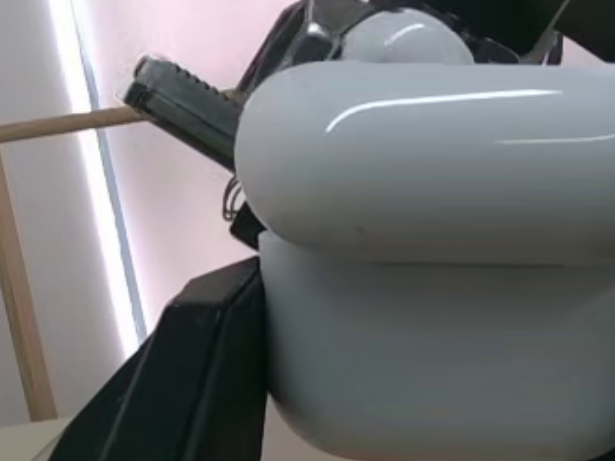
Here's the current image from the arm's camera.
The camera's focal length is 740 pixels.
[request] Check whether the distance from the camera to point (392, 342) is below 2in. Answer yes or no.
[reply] No.
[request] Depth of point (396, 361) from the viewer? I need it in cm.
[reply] 8.8cm.
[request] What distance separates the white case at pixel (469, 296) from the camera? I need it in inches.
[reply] 3.3in.
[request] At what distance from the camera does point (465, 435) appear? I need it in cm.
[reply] 8.7cm.
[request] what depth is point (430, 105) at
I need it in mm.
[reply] 75mm.
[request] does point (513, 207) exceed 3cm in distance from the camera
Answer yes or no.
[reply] Yes.
